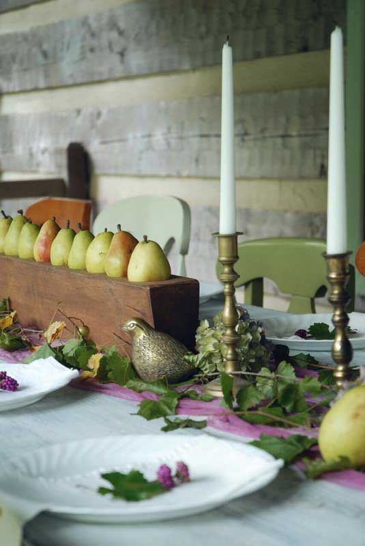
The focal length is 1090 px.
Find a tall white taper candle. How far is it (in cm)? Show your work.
Pixel: (337, 153)
Edges: (337, 26), (337, 252)
Size in the image = 252 - 26 = 226 px
Actual size ≈ 24.2 cm
Distance = focal length × actual size / size in the image = 1090 × 24.2 / 226 = 116.7 cm
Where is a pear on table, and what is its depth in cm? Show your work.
Pixel: (119, 253)
Edges: (113, 276), (125, 231)
Size in the image = √((125 - 113)² + (276 - 231)²) = 47 px
Actual size ≈ 6.7 cm
Distance = focal length × actual size / size in the image = 1090 × 6.7 / 47 = 155.4 cm
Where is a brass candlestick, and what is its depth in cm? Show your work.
Pixel: (228, 310)
Edges: (222, 396), (230, 235)
Size in the image = √((230 - 222)² + (396 - 235)²) = 161 px
Actual size ≈ 19.6 cm
Distance = focal length × actual size / size in the image = 1090 × 19.6 / 161 = 132.7 cm
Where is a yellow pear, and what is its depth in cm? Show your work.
Pixel: (148, 263)
Edges: (146, 235), (147, 281)
Size in the image = √((147 - 146)² + (281 - 235)²) = 46 px
Actual size ≈ 6.4 cm
Distance = focal length × actual size / size in the image = 1090 × 6.4 / 46 = 151.7 cm
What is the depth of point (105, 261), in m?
1.59
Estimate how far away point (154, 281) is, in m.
1.52
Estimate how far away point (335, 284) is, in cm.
120.4
